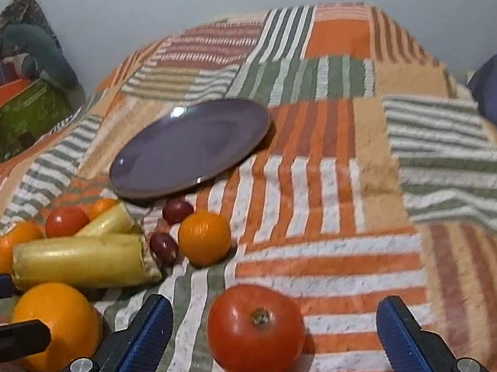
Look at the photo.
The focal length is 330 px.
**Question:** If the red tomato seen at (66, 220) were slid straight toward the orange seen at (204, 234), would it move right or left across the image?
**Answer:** Right

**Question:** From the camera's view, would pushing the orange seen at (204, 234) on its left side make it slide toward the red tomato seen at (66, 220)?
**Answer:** No

